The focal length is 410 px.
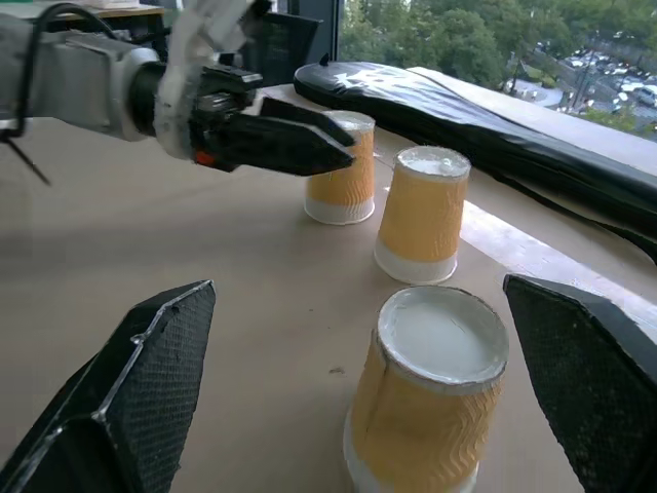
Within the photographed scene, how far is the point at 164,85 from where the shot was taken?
0.816 feet

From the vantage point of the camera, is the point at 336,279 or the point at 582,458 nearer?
the point at 582,458

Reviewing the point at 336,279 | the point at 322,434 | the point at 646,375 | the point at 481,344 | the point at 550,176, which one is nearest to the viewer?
the point at 646,375

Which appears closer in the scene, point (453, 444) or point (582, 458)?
point (582, 458)

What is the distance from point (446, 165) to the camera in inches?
11.41

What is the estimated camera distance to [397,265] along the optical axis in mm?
314

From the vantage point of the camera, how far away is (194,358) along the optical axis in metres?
0.088

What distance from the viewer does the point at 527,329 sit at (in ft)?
0.301

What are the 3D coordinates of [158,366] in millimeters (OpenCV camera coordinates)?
(-29, 21, 70)

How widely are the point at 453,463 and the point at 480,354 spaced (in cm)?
5.0

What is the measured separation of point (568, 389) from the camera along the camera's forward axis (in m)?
0.076

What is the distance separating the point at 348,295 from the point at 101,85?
8.79 inches

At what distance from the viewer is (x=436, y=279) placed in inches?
12.31

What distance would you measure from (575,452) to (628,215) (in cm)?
40.6

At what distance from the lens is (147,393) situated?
67 mm

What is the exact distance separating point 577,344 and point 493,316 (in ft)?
0.329

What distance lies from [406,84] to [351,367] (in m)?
0.557

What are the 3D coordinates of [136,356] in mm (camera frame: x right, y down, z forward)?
(-30, 17, 64)

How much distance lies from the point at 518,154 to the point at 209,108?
35.0 cm

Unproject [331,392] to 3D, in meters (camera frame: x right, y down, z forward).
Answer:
(0.005, 0.082, 0.230)

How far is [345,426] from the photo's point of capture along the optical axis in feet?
0.696

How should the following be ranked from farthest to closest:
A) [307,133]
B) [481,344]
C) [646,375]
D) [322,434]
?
[307,133]
[322,434]
[481,344]
[646,375]

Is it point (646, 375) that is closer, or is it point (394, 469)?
point (646, 375)
